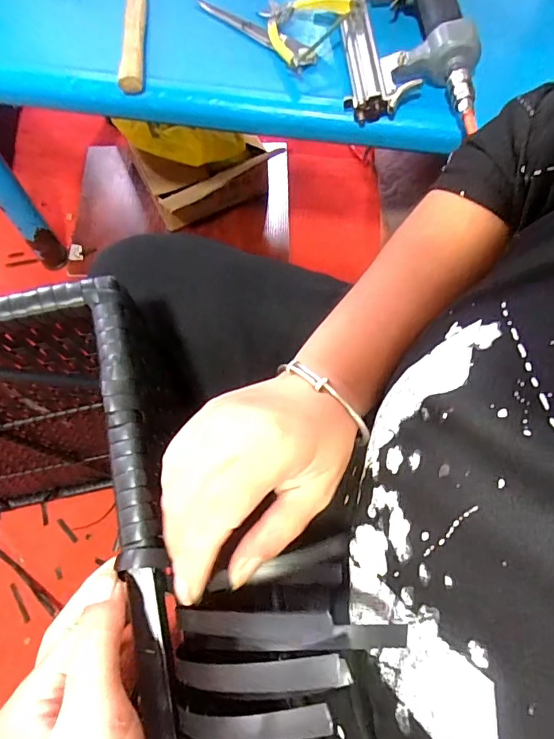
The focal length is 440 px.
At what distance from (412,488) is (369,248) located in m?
0.96

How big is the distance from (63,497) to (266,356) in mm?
654

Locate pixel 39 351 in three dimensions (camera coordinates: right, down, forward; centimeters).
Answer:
(-18.8, -1.4, 35.0)

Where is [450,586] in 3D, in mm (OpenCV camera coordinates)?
(67, 83, 167)

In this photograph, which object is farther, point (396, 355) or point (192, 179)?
point (192, 179)

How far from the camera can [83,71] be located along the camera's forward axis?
1.764ft

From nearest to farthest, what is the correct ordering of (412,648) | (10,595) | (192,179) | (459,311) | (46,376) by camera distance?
(412,648) → (459,311) → (46,376) → (10,595) → (192,179)

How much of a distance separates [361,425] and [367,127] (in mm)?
399

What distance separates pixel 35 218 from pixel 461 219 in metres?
0.89

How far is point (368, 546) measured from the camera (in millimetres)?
222

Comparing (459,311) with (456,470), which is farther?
(459,311)

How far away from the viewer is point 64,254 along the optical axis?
3.504ft

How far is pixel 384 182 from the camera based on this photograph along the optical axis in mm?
948

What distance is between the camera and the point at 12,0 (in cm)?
57.8

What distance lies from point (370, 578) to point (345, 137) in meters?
0.48

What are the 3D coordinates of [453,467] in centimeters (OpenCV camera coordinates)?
(7.2, 4.1, 18.1)

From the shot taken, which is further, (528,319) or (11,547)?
(11,547)

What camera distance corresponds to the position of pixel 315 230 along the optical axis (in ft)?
3.56

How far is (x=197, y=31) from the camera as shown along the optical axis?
56.5cm

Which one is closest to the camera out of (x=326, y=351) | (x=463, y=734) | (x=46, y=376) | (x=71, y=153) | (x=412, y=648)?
(x=463, y=734)

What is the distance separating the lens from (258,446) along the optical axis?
19.9 centimetres

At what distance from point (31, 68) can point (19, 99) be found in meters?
0.04

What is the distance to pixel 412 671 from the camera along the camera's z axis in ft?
0.56
